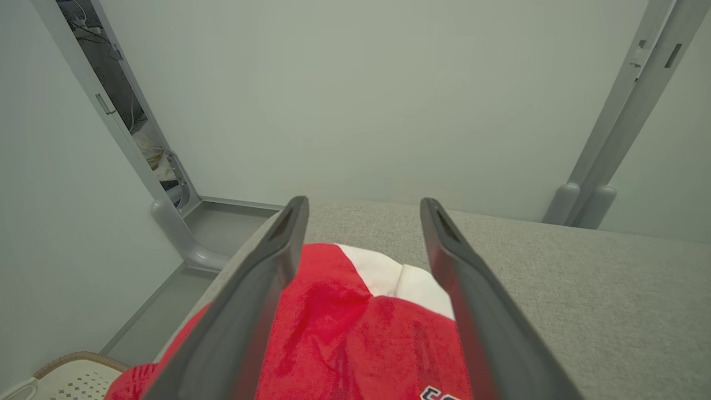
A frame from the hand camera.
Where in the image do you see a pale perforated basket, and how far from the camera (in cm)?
(67,378), 38.5 centimeters
